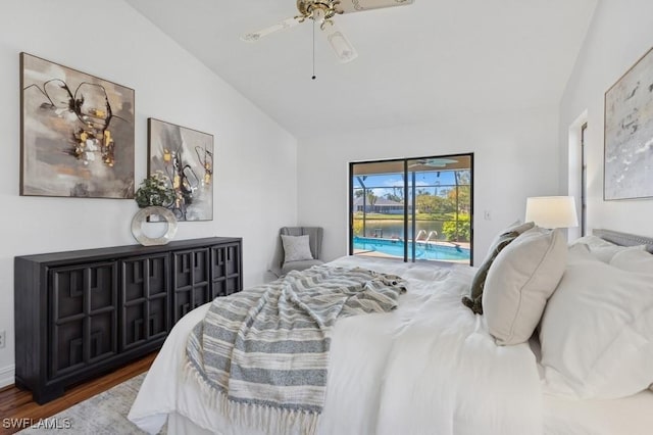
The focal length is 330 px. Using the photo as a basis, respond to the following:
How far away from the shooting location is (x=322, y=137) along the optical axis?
203 inches

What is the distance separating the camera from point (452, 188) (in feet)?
14.6

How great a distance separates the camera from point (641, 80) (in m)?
1.73

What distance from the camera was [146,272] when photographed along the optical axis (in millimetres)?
2623

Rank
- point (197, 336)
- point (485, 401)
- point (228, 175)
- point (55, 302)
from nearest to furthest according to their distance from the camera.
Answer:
point (485, 401)
point (197, 336)
point (55, 302)
point (228, 175)

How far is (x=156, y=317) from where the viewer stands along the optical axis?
2.75 m

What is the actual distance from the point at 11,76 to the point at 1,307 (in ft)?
5.10

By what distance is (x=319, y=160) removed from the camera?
5.19 metres

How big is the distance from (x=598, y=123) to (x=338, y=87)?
2.50 meters

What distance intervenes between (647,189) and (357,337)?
5.49 feet

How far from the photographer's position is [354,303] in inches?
64.5

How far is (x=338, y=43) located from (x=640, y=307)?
2.13m

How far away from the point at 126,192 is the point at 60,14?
138 centimetres

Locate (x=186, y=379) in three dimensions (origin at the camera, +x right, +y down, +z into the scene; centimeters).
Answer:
(-61, 70, 143)

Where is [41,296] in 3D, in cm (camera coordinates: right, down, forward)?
(-176, 49, 204)

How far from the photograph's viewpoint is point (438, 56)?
126 inches

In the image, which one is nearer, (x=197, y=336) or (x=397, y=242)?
(x=197, y=336)

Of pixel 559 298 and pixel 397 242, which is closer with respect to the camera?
pixel 559 298

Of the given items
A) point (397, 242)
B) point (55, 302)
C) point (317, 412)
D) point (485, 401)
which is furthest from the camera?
point (397, 242)

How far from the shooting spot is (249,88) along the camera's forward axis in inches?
161

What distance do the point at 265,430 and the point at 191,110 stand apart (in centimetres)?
325

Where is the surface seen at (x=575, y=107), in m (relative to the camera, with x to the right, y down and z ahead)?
(2.32, -1.02, 3.06)

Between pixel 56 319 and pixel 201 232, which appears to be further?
pixel 201 232
